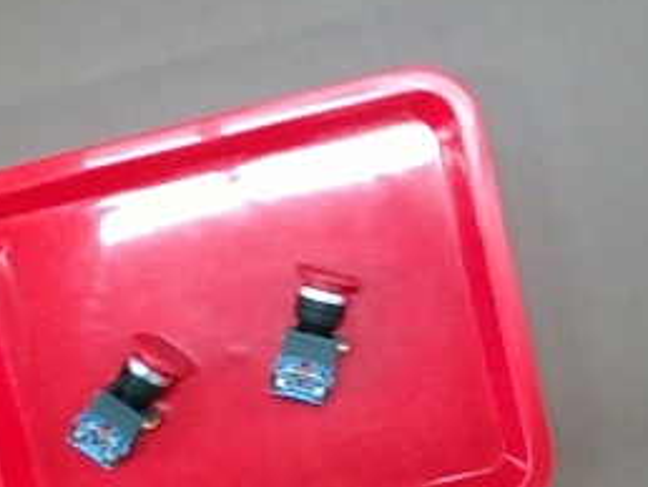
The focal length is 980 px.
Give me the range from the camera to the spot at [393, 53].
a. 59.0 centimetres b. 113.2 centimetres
a.
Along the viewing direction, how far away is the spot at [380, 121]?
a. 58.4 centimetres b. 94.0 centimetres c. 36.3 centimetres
a.
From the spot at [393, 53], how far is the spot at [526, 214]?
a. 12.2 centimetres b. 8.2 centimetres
a.
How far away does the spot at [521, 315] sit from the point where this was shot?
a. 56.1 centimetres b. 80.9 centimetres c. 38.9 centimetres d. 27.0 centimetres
a.
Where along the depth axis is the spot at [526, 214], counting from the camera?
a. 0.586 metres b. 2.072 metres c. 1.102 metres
a.
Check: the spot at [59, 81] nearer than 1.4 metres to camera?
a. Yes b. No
a.
